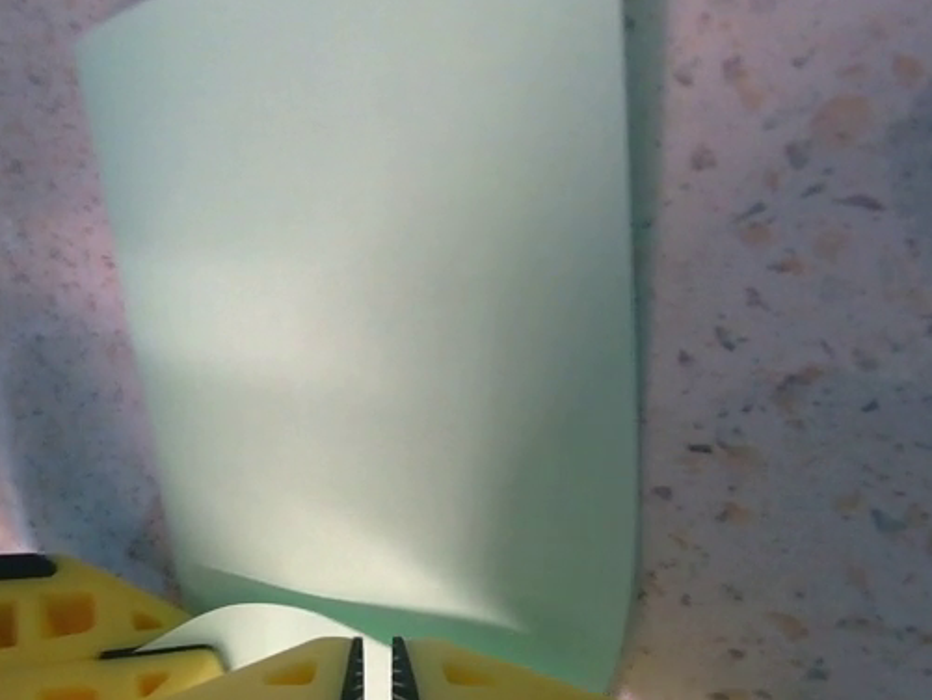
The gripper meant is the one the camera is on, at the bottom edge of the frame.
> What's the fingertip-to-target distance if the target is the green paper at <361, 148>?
0.070 meters.
